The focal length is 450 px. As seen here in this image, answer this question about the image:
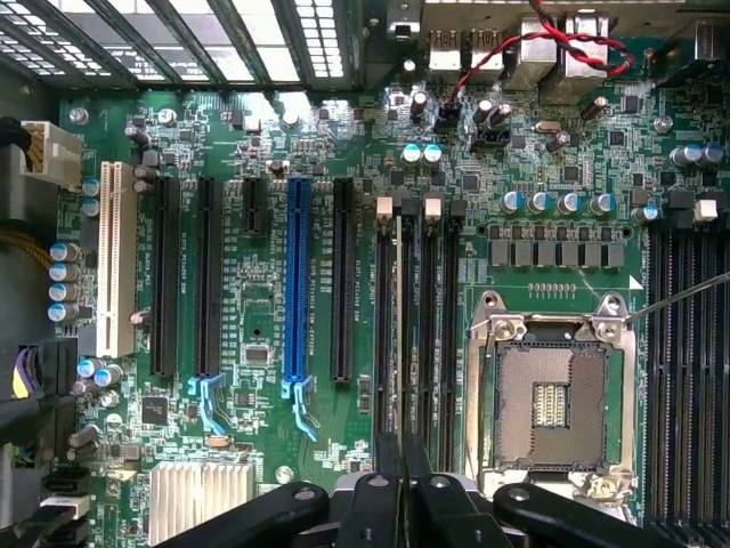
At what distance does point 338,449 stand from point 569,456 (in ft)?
0.347

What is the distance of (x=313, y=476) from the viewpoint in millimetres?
207

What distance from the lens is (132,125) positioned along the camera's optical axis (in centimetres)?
20.0

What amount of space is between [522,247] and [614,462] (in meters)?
0.107

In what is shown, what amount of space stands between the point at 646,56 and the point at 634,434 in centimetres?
17.1

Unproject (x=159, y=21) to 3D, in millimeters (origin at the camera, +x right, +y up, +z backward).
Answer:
(-73, 92, -158)

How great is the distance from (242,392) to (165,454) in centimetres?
4.7

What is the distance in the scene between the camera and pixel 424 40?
197mm

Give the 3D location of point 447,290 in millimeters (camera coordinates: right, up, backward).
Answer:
(37, -5, -201)

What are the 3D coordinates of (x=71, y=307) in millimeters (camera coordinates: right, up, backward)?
(-135, -13, -205)

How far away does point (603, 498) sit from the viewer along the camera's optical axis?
200mm

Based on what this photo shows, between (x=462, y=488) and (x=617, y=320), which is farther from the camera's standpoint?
(x=617, y=320)

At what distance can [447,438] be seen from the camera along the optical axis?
0.669 feet

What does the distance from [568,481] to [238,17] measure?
0.233 m

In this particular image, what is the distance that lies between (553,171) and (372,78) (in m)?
0.095

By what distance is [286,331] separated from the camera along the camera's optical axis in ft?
0.658

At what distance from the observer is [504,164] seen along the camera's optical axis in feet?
0.677

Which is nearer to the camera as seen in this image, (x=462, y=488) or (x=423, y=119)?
(x=462, y=488)

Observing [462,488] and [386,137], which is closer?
[462,488]

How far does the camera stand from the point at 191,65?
18.9 cm

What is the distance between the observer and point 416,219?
8.02 inches
